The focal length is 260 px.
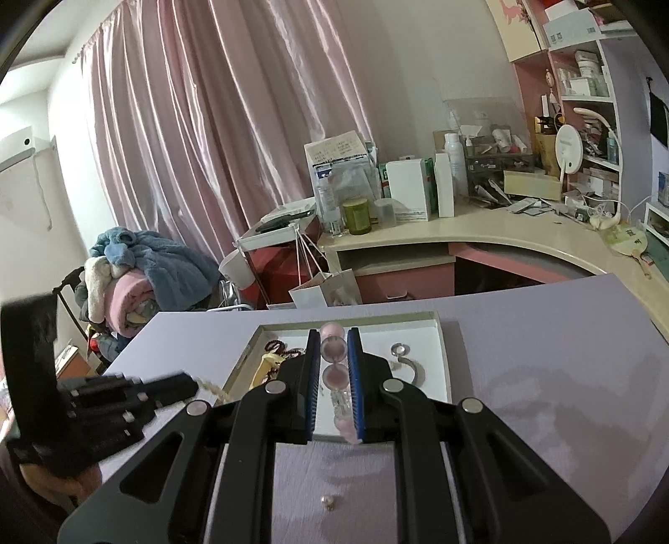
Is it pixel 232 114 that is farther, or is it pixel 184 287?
pixel 184 287

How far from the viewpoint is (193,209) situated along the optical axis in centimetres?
112.4

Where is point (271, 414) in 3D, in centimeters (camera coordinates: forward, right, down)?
(6.5, -1.8, 4.1)

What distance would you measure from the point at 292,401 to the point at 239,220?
116.0cm

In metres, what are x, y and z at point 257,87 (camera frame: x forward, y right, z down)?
(0.812, -0.309, -0.743)

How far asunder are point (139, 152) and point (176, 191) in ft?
1.32

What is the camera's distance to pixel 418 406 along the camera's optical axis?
2.45 inches

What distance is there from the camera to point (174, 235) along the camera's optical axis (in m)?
1.26

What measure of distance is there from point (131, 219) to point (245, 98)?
1.10m

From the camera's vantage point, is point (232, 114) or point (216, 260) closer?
point (232, 114)

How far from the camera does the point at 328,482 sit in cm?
20.2

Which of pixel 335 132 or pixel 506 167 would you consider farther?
pixel 335 132

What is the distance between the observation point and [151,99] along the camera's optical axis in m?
0.83

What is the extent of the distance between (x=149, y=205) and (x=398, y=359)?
1.52m

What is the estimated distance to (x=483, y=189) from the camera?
2.395 ft

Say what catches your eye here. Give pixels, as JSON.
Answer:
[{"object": "pink bead bracelet", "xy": [333, 350]}]

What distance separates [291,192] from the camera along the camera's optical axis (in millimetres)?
1033

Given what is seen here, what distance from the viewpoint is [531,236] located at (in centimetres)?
51.9
